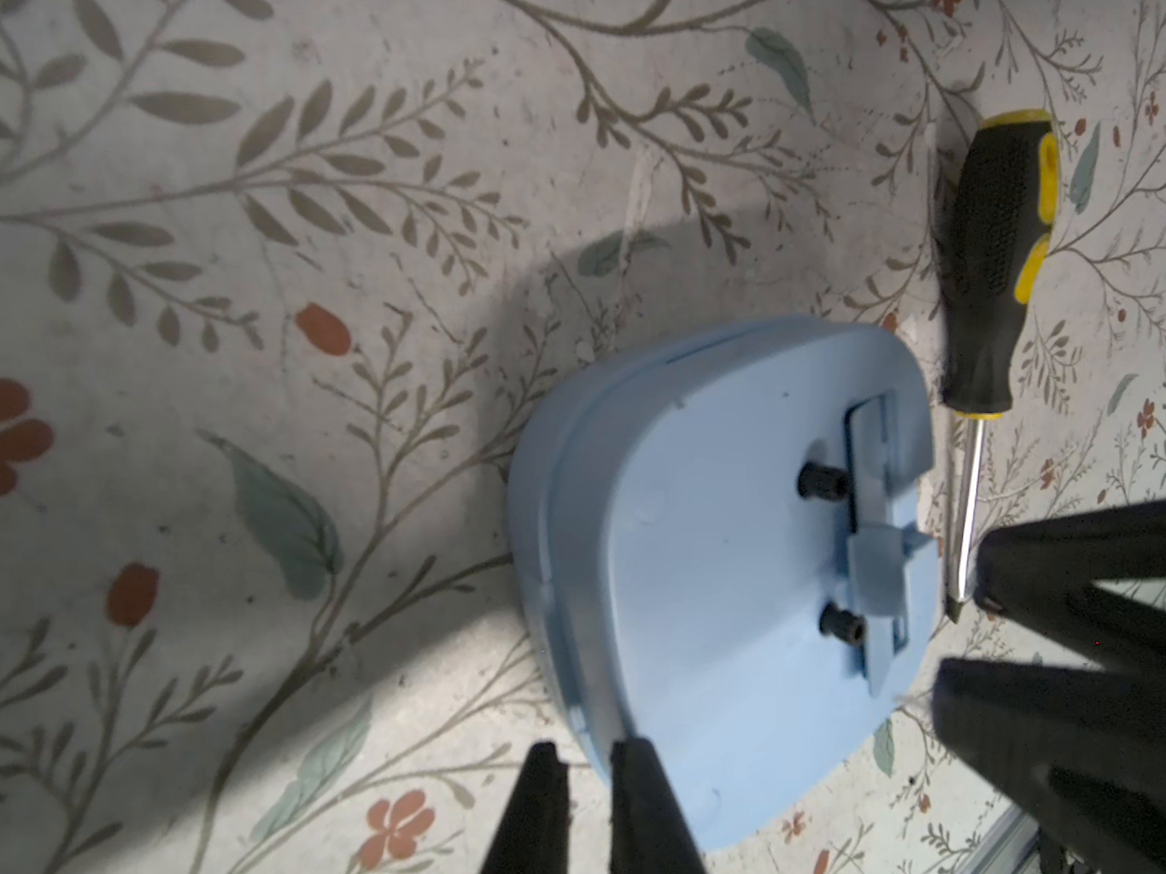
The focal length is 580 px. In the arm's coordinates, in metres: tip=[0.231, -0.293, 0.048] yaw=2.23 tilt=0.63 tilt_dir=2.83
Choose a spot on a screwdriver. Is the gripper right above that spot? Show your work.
Screwdriver: at (1013, 164)
Where the gripper would land: (502, 678)
Offset right in the picture ≈ 0.143 m
Offset up in the picture ≈ 0.113 m
Picture right, in the arm's axes = (cos(yaw), sin(yaw)) = (cos(2.23), sin(2.23)) = (-0.612, 0.790)
Picture up, in the arm's axes = (-sin(yaw), cos(yaw)) = (-0.790, -0.612)
Move = offset right × picture right + offset up × picture up = 0.143 × (-0.612, 0.790) + 0.113 × (-0.790, -0.612) = (-0.177, 0.044) m
Goal = tip + move = (0.231, -0.293) + (-0.177, 0.044) = (0.054, -0.249) m
Length of the move = √((-0.177)² + 0.044²) = 0.182 m
Lined up (within 0.02 m)? 0.182 ≥ 0.02, so no
